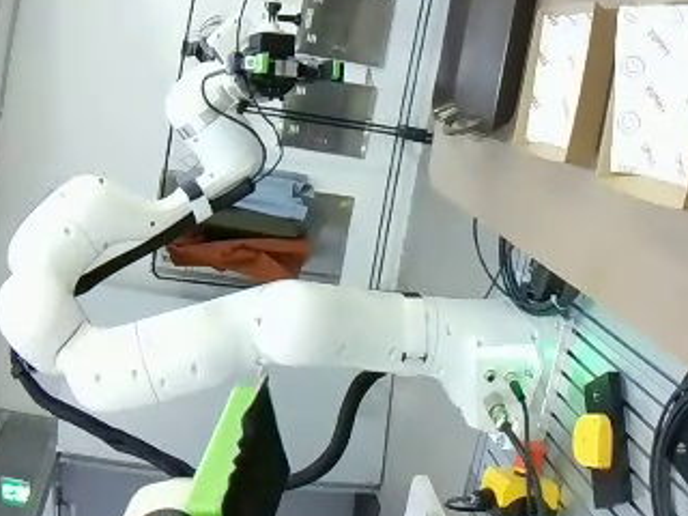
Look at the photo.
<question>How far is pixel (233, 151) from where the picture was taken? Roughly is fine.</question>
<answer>About 43 in from the camera.</answer>
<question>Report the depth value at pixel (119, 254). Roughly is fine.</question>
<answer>Close to 41 in.</answer>
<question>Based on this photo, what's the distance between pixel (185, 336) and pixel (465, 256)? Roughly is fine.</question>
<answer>Best guess: 107 in.</answer>
